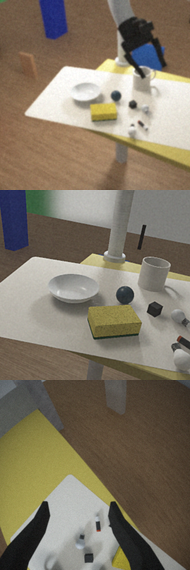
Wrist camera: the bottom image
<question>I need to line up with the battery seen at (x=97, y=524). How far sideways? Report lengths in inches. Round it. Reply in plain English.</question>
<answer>The left-right offset of the battery seen at (x=97, y=524) with respect to the end effector is 2 inches right.</answer>
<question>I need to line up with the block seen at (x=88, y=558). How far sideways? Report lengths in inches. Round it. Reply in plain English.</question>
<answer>The left-right offset of the block seen at (x=88, y=558) with respect to the end effector is 1 inch right.</answer>
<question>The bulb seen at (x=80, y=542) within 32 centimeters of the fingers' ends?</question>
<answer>yes</answer>
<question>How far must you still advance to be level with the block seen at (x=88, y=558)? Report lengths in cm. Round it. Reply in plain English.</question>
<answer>Projected onto the approach axis, the distance from the fingertips to the block seen at (x=88, y=558) comes to 6 centimeters.</answer>
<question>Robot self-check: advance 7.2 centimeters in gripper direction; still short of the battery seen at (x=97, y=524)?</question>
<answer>yes</answer>
